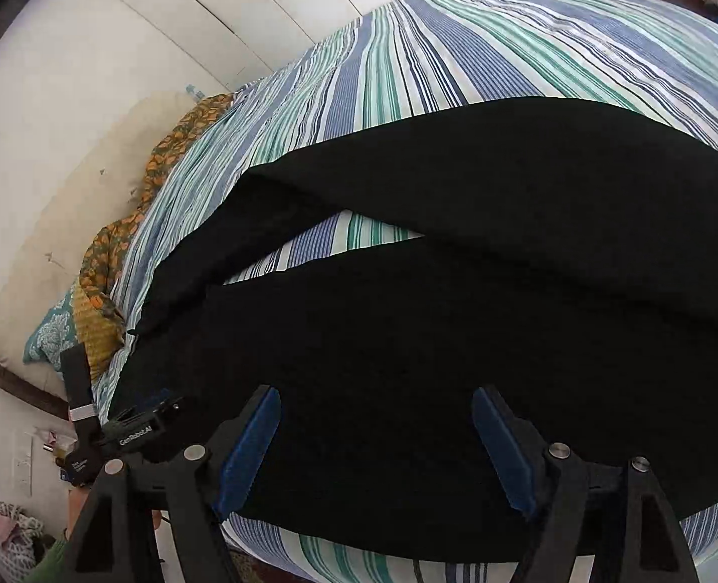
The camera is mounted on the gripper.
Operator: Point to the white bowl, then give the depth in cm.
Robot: no white bowl in view
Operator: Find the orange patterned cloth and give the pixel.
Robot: (118, 228)
